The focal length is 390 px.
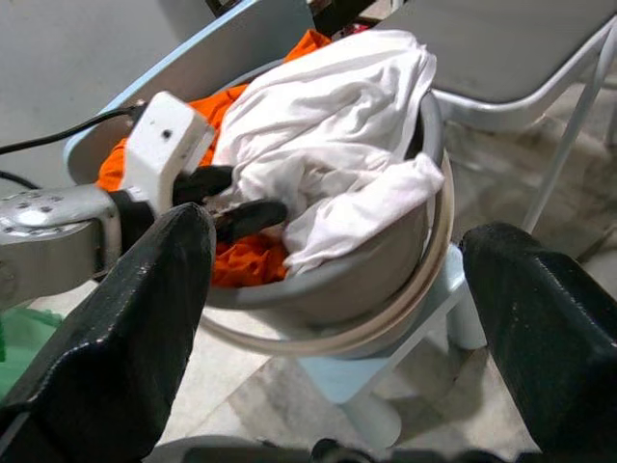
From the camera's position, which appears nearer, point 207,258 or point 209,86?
point 207,258

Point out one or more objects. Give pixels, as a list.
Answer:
- grey tub (387, 274)

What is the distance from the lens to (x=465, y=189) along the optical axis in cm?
96.2

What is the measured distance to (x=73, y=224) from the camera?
229 mm

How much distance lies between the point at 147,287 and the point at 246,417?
0.894 meters

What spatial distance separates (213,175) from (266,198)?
5.3 cm

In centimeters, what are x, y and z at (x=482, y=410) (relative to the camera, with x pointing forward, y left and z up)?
(70.7, -31.9, -32.8)

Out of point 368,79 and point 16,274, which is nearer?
point 16,274

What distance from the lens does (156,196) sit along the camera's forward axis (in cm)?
26.0

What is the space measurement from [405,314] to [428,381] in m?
0.439

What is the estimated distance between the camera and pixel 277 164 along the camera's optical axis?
33.4cm

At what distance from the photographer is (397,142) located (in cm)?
36.7

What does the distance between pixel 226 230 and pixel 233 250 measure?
0.064 m

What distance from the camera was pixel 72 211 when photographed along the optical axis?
23.0 centimetres

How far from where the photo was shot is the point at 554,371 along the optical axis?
0.067m

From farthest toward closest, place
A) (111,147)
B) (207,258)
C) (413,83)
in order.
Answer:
(111,147) → (413,83) → (207,258)

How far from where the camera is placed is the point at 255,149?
14.06 inches

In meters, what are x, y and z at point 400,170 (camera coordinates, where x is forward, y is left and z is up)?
(0.297, -0.070, 0.046)
